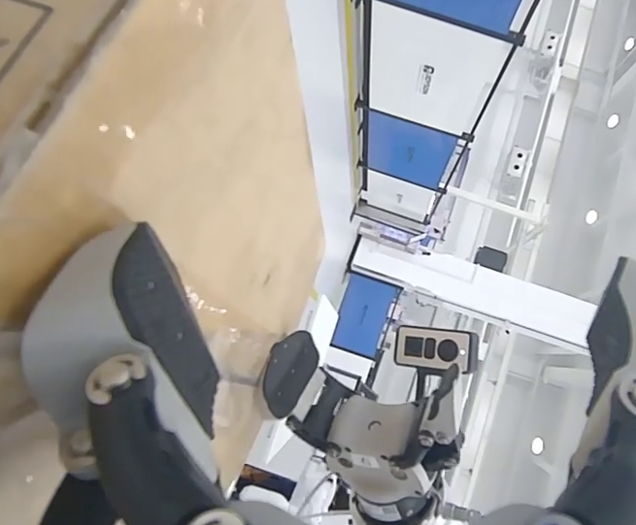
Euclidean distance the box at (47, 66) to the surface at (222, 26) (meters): 0.05
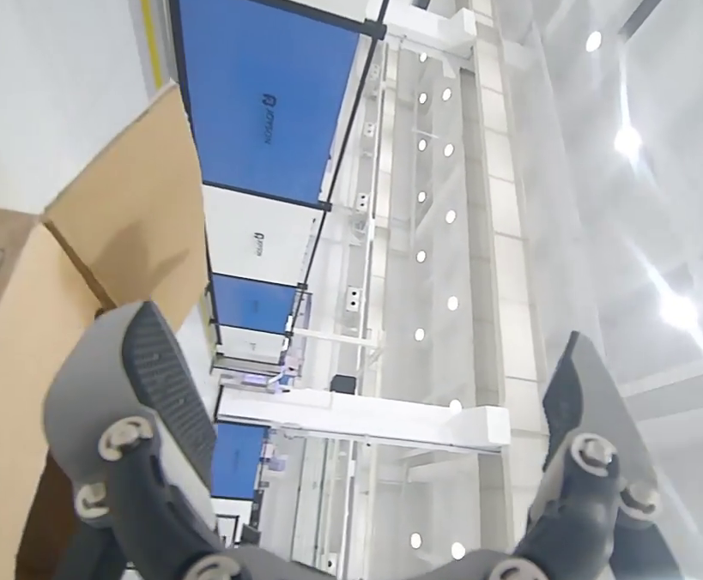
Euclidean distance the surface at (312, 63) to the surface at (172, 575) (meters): 2.63
